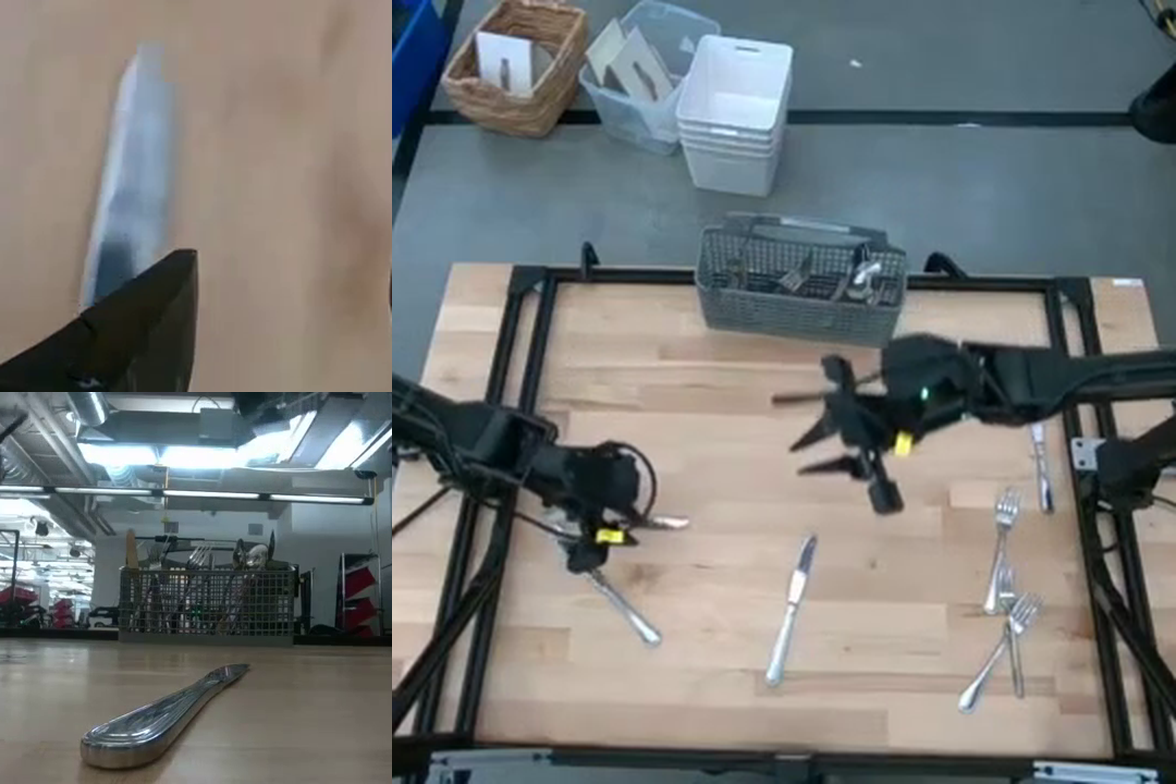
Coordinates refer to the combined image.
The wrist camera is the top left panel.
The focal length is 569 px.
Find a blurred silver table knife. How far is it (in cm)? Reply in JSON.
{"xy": [128, 191], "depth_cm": 16.9}
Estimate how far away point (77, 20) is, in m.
0.17
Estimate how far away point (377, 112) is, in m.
0.19
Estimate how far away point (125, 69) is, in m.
0.17
